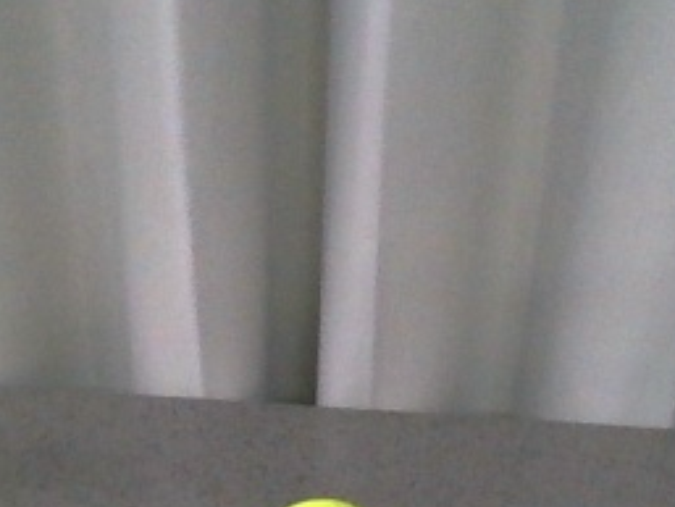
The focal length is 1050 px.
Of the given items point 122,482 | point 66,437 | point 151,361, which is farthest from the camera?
point 151,361

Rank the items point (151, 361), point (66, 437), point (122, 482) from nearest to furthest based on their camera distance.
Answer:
1. point (122, 482)
2. point (66, 437)
3. point (151, 361)

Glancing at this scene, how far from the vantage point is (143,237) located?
2.138ft

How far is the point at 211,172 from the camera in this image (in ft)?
2.04

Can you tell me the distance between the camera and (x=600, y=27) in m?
0.60

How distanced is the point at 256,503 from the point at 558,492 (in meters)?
0.18

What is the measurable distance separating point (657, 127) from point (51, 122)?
1.152 feet

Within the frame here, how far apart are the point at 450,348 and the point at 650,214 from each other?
0.484 feet

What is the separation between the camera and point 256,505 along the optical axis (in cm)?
57.8

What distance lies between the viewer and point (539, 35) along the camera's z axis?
1.985 ft

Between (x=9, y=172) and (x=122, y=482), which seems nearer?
(x=122, y=482)

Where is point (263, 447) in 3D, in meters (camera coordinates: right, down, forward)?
(-0.046, 0.120, 0.636)

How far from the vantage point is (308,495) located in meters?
0.59

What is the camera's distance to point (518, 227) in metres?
0.66

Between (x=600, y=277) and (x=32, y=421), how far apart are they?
0.37 meters

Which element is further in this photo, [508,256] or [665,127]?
[508,256]

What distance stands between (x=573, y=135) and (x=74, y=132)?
29.4 centimetres

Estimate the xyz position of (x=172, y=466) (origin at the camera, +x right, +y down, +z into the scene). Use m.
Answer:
(-0.099, 0.127, 0.612)

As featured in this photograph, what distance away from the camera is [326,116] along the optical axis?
62.6cm

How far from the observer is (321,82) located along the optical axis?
625mm

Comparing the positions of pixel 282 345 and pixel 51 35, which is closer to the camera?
pixel 51 35

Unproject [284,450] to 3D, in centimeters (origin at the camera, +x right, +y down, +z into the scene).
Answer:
(-3.2, 12.2, 63.4)

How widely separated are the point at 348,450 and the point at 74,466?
0.544 ft
